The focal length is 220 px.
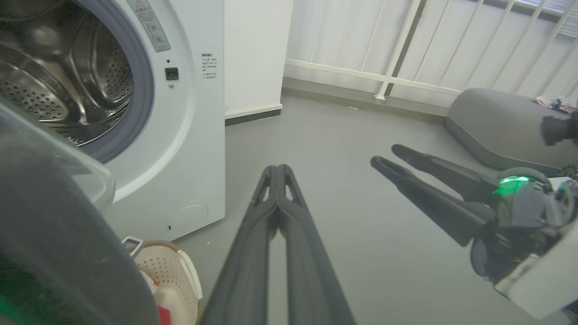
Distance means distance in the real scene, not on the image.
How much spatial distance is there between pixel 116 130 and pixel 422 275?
884 mm

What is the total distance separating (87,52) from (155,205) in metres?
0.482

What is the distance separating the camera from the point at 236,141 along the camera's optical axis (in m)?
1.123

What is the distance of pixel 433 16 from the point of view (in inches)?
59.43

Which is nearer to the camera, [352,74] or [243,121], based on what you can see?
[243,121]

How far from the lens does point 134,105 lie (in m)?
0.394

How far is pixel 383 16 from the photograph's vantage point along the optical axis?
61.55 inches

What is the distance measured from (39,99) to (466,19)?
2.288 meters

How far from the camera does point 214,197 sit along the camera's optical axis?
0.625 metres

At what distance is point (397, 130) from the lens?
59.49 inches

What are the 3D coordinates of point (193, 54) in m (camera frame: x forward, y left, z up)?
(0.390, 0.166, 0.182)

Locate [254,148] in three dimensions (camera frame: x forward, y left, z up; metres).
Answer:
(1.092, 0.162, 0.040)

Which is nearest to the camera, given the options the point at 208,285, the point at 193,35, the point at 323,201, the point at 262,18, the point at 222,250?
the point at 193,35

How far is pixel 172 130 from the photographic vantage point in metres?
0.459

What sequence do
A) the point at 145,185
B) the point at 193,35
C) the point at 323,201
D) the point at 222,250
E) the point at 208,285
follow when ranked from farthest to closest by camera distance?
1. the point at 323,201
2. the point at 222,250
3. the point at 208,285
4. the point at 145,185
5. the point at 193,35

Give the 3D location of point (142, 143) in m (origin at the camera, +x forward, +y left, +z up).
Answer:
(0.438, 0.288, 0.026)

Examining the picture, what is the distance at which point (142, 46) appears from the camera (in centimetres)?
35.5

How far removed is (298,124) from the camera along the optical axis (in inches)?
53.73

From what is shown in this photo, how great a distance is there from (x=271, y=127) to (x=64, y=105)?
87.9 cm

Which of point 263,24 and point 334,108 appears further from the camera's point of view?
point 334,108

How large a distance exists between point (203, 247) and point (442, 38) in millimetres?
2034

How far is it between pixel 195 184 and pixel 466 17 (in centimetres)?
203.6

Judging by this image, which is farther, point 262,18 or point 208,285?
point 262,18
